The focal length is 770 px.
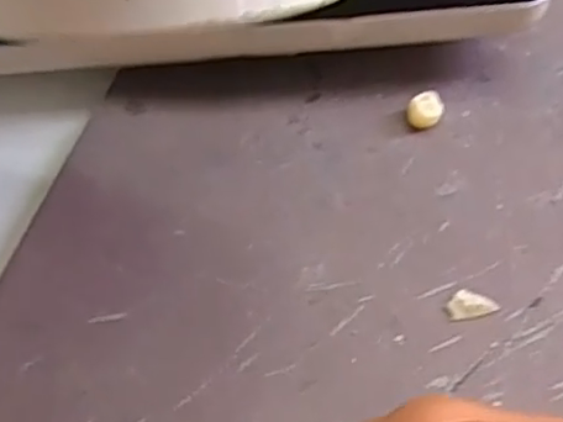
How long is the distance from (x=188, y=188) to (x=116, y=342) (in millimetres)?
46

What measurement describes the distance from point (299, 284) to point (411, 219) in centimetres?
3.5

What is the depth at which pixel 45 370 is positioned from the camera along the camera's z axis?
173 mm

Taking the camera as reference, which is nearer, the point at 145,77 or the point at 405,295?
the point at 405,295

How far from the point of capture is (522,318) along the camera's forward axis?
0.179m

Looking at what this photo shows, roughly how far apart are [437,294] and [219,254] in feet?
0.178

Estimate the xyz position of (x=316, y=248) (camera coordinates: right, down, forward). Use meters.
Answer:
(0.009, 0.009, 0.192)

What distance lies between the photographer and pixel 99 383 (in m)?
0.173

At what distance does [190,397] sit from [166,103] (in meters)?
0.088

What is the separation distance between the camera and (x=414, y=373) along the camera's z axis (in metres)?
0.172

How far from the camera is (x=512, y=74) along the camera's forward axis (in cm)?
22.3

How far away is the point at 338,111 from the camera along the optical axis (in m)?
0.218

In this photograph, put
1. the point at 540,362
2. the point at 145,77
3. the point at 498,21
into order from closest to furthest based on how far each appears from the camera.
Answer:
the point at 540,362, the point at 498,21, the point at 145,77

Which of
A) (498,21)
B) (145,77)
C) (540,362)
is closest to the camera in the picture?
(540,362)

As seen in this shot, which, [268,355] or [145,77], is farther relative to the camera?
[145,77]

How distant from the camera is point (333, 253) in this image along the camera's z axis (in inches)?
7.54

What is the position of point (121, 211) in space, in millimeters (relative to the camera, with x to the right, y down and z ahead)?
(-41, 0, 198)

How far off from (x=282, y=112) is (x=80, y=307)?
0.078m

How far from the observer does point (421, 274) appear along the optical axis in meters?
0.187

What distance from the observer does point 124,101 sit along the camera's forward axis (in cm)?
21.8

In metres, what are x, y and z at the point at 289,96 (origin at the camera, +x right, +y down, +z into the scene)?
(0.002, -0.033, 0.221)

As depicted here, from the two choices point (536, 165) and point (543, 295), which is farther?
point (536, 165)

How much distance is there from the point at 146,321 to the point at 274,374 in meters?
0.034
